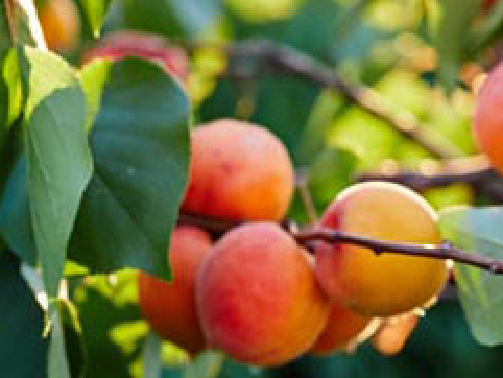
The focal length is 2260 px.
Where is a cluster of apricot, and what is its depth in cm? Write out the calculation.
Location: (276, 264)
Endpoints: (140, 274), (445, 270)
Span in the image = √((445 − 140)² + (274 − 270)²) = 305 px
True span ≈ 10.3 cm
Distance from the camera = focal length × true span ÷ span in the image = 2260 × 10.3 ÷ 305 = 76.3 cm
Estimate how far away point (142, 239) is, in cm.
73.3
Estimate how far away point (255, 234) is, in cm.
77.0
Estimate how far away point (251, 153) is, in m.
0.806
